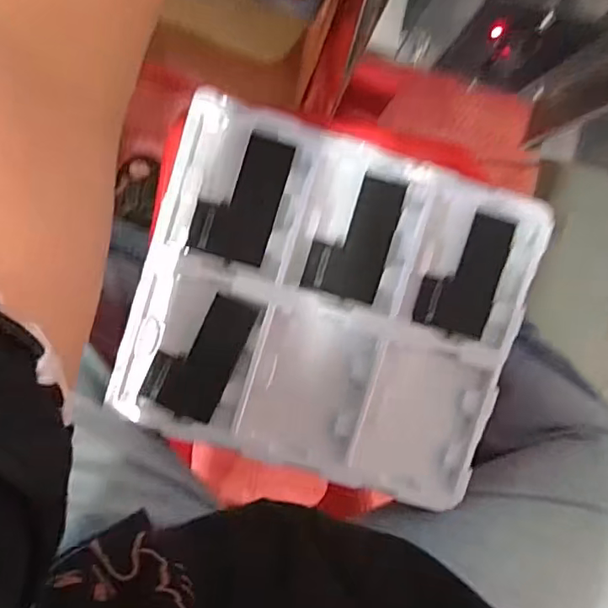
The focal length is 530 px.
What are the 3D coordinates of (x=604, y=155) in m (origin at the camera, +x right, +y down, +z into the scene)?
(0.531, -0.263, 0.934)

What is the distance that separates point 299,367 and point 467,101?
0.640m

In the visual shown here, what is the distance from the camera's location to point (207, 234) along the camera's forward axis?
1.438ft

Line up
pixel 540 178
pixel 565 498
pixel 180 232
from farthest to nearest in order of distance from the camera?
pixel 540 178 → pixel 565 498 → pixel 180 232

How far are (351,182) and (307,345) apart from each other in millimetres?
144

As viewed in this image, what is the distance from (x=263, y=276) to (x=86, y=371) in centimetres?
16.5

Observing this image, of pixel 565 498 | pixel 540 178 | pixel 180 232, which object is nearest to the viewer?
pixel 180 232

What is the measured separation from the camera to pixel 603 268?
3.259 feet

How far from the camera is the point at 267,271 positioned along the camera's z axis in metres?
0.444

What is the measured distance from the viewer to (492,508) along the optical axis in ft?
1.640

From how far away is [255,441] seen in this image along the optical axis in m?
0.453

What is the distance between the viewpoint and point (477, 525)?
19.49 inches

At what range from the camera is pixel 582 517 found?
469 millimetres

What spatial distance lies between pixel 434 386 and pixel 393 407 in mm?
40

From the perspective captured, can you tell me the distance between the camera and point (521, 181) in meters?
0.973

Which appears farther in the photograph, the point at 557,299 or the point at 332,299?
the point at 557,299

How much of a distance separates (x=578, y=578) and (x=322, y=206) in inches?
15.08

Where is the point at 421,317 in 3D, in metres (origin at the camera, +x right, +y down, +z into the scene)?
(0.102, 0.012, 0.457)

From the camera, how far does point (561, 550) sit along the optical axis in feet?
1.509

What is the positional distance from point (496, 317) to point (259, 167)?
0.242 metres

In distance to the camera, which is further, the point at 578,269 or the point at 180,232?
the point at 578,269

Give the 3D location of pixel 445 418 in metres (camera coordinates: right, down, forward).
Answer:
(0.125, 0.102, 0.469)

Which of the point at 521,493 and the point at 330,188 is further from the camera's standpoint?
the point at 521,493
